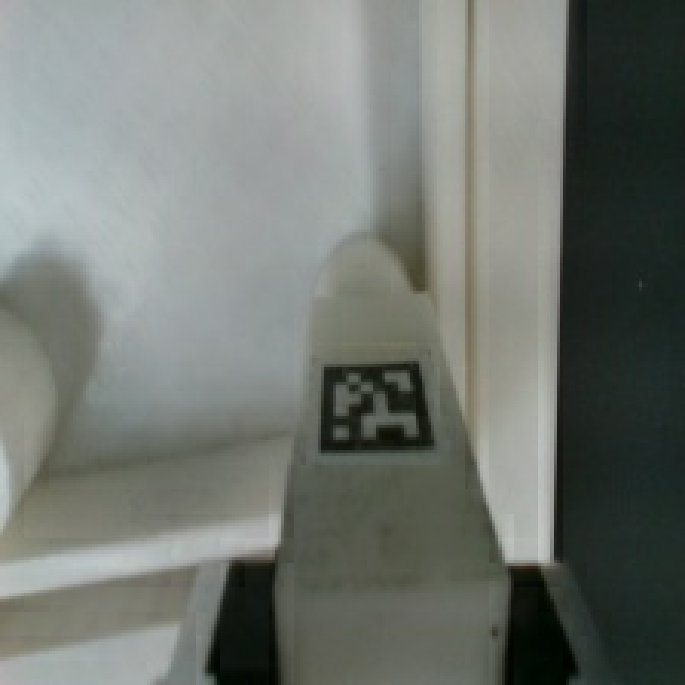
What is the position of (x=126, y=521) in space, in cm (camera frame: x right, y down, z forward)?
(-6.5, 3.0, 14.2)

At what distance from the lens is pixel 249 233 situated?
143mm

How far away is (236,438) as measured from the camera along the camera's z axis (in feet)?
0.513

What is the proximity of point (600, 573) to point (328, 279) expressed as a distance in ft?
0.391

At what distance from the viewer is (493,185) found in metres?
0.116

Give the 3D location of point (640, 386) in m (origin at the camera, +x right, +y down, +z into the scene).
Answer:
(0.097, 0.009, 0.161)

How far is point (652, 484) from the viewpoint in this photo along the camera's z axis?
0.555ft

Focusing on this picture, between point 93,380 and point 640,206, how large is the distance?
0.561 ft

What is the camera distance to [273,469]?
0.150 metres

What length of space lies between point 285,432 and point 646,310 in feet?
0.386

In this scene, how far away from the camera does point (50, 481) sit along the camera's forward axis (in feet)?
0.501

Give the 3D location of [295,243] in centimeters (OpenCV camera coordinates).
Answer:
(-1.6, -1.6, 14.4)

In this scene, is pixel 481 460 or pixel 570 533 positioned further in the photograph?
pixel 570 533

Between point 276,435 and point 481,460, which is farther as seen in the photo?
point 276,435

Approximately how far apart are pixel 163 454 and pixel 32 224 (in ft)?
0.175

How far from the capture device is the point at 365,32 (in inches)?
5.19

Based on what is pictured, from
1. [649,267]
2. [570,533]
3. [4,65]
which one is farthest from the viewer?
[570,533]

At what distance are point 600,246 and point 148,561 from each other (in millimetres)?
146

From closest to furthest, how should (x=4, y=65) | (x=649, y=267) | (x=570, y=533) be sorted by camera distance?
(x=4, y=65) < (x=649, y=267) < (x=570, y=533)

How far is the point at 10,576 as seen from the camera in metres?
0.138

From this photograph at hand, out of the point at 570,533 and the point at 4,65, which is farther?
the point at 570,533

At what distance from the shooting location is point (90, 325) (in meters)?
0.148

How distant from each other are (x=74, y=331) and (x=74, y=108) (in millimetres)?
38
